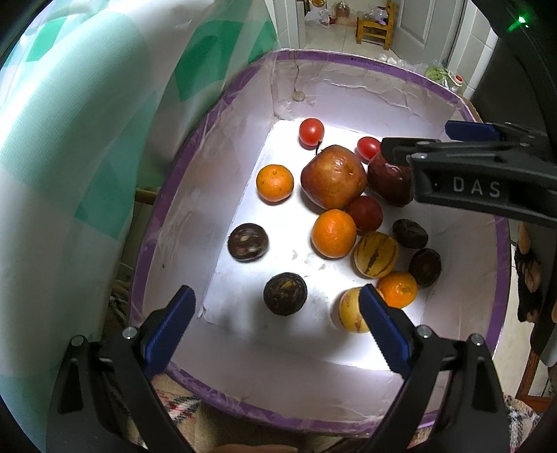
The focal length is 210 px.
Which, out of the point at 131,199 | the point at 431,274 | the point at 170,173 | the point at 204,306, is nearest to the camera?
the point at 131,199

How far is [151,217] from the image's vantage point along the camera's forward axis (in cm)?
12.4

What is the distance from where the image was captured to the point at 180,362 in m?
0.11

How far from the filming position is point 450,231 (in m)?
0.17

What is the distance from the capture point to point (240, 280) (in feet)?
0.71

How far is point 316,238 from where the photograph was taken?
19.8 centimetres

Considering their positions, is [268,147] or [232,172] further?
[268,147]

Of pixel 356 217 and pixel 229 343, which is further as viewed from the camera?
pixel 356 217

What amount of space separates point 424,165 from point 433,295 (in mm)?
181

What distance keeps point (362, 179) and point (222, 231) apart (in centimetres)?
15.4

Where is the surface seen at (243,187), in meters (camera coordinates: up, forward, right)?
(0.049, 0.245, -0.040)

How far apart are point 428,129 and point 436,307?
22.2 centimetres

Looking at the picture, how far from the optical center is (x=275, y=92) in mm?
237

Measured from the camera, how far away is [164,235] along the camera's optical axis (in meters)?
0.14

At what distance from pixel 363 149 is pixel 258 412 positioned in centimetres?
27.2

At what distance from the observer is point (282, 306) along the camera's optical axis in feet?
0.60

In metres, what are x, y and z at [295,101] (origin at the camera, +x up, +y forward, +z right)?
(0.173, 0.253, 0.024)

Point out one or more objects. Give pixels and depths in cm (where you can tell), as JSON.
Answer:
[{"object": "purple-rimmed box", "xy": [348, 57], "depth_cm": 17.5}, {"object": "dark red apple", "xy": [388, 181], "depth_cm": 19.3}, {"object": "green-checked tablecloth", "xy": [69, 139]}, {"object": "large brown apple", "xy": [333, 176], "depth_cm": 18.4}]
